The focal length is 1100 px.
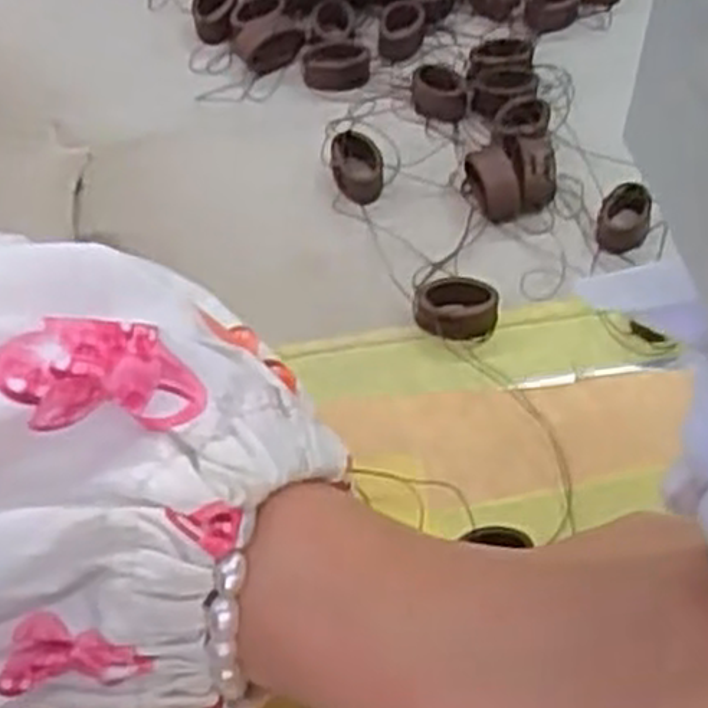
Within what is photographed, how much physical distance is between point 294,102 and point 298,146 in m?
0.023

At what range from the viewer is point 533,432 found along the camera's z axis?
0.274 meters

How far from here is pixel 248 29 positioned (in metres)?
0.359

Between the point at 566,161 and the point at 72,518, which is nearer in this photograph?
the point at 72,518

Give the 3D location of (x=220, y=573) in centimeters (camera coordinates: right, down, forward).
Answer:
(-2.2, 3.6, 18.9)

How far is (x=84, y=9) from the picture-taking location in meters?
0.379

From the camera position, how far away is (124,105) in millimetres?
349

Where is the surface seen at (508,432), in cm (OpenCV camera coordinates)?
(3.9, 1.9, 27.4)

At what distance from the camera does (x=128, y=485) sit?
7.44 inches

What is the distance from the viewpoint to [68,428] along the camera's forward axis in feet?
0.644

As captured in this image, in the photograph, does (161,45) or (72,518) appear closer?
(72,518)

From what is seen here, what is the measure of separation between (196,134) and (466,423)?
131mm

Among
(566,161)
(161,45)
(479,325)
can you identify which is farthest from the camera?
(161,45)

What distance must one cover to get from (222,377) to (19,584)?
0.047 m

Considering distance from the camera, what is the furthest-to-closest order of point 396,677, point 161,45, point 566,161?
point 161,45 > point 566,161 > point 396,677

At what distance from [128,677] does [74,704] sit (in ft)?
0.052

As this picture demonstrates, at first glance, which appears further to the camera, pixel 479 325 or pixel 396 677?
pixel 479 325

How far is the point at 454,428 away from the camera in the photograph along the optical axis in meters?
0.276

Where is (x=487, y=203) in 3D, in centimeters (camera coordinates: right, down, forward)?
(3.8, -4.3, 31.5)

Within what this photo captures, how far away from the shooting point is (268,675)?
19.8 centimetres

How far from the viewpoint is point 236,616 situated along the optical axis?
192 millimetres

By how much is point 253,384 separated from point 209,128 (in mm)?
161

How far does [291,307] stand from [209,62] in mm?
109
